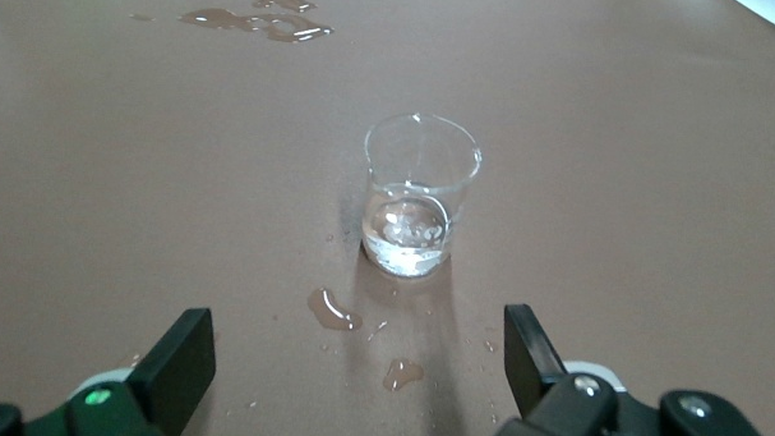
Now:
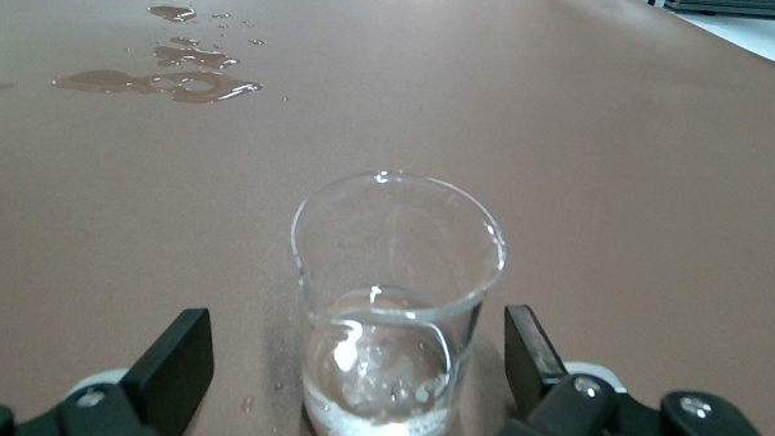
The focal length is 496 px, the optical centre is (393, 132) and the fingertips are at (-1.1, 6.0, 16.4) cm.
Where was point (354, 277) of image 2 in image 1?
[395, 176]
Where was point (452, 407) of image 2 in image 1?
[445, 250]
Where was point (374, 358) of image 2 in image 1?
[404, 222]
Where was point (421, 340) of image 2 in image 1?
[433, 216]
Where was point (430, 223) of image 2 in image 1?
[443, 146]
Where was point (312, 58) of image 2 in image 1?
[374, 6]
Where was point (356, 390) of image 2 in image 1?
[392, 231]
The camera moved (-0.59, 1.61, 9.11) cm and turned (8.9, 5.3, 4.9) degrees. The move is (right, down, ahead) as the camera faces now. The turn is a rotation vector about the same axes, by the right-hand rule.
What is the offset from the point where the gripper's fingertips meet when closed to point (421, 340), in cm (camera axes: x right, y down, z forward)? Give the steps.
Match in image 1: (433, 216)
Lens distortion: small
With the camera's turn undone = (433, 216) rotated by (-8.9, -5.3, -4.9) degrees = (398, 296)
Shift in y = 296 - 340 = -44 px
Pixels from centre = 296 - 132 = 164 px
Depth = (focal length · move down - pixels from centre · move ahead) / shift = (496 · 1.61 - 164 · 9.11) / (-44) = (798.56 - 1494.04) / (-44) = -695.48 / (-44) = 15.8 cm
Right of the camera = (x - centre x) · depth / focal length = (421 - 393) · 15.8 / 496 = 0.9 cm
Down from the camera = (y - centre y) · depth / focal length = (340 - 132) · 15.8 / 496 = 6.6 cm
From the fingertips = (right, down, depth) - fingertips = (0.9, 6.6, 15.8) - (-1.1, 6.0, 16.4) = (2.0, 0.6, -0.6) cm
Between the fingers? yes
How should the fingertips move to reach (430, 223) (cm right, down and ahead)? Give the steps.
Match in image 1: (443, 146)
Lens distortion: small, but there's too little parallax to triangulate reliably
Depth ≈ 22.1 cm
Right of the camera = (x - centre x) · depth / focal length = (430 - 393) · 22.1 / 496 = 1.6 cm
Down from the camera = (y - centre y) · depth / focal length = (223 - 132) · 22.1 / 496 = 4.1 cm
From the fingertips = (right, down, depth) - fingertips = (1.6, 4.1, 22.1) - (-1.1, 6.0, 16.4) = (2.7, -1.9, 5.7) cm
Between the fingers? no
